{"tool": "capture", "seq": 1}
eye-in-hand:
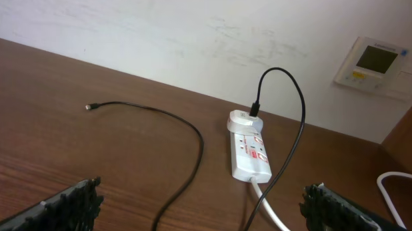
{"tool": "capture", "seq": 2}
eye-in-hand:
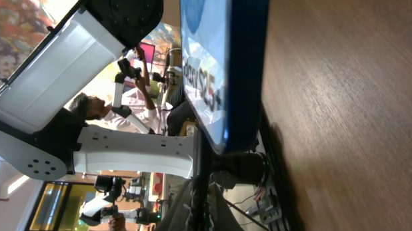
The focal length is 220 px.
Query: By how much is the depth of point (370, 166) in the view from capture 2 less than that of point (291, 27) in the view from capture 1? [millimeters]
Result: 263
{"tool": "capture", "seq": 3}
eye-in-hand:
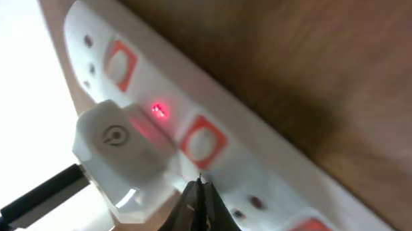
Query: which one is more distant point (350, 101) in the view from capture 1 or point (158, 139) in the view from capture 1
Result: point (350, 101) in the view from capture 1
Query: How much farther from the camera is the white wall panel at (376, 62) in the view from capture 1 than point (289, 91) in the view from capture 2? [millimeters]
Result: 109
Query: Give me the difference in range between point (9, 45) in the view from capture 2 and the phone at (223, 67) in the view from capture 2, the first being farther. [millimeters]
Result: 2378
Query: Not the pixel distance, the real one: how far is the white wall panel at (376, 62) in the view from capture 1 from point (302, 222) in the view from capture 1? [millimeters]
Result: 465
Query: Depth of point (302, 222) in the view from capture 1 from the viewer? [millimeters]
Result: 325
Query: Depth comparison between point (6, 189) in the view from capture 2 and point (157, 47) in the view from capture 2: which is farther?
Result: point (6, 189) in the view from capture 2
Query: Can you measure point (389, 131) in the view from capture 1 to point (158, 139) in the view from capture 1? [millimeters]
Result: 683
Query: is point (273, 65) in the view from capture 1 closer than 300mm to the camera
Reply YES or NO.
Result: NO.
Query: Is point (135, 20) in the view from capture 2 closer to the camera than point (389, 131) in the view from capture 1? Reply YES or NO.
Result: YES.
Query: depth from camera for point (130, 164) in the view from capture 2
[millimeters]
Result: 346
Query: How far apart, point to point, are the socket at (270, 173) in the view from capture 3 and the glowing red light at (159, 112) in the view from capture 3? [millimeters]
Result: 52
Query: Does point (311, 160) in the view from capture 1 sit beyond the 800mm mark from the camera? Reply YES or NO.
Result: NO.
